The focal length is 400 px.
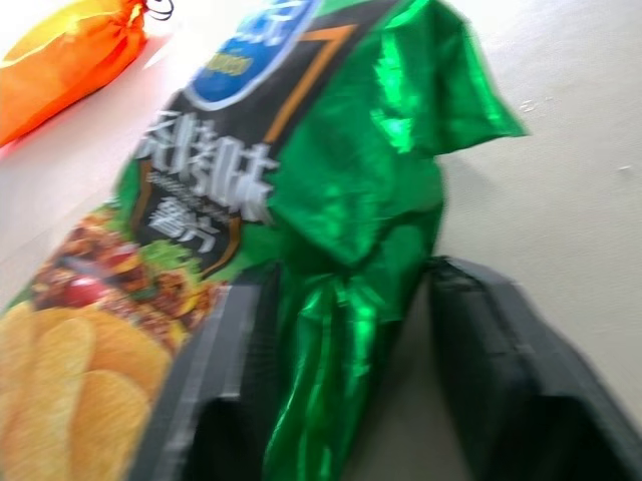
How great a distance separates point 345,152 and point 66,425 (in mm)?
92

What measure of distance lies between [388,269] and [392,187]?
1.8cm

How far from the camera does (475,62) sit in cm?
9.5

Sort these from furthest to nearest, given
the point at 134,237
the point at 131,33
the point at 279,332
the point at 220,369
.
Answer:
the point at 131,33 → the point at 134,237 → the point at 279,332 → the point at 220,369

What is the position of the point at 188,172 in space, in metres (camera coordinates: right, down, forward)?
(-0.038, -0.020, 0.118)

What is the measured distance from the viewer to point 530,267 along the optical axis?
9.0 cm

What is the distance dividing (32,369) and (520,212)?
5.32 inches

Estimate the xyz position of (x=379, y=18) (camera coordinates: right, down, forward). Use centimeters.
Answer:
(1.5, -5.3, 9.4)

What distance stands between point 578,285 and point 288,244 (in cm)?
6.5

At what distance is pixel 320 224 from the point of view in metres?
0.089

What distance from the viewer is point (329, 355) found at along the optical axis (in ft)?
0.271

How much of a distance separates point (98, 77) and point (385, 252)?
1.012ft

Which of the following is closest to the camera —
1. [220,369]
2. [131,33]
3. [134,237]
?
[220,369]

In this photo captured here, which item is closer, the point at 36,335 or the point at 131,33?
the point at 36,335

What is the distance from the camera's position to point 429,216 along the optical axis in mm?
92

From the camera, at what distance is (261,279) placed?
0.270 ft

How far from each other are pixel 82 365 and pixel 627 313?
12.6cm

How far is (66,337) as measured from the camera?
0.108m

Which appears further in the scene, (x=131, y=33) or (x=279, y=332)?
(x=131, y=33)

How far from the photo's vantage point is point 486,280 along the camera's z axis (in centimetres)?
7.5

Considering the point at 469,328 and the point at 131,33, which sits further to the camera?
the point at 131,33

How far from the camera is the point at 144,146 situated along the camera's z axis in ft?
0.422

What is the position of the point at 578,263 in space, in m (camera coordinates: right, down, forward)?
(0.058, 0.005, 0.086)
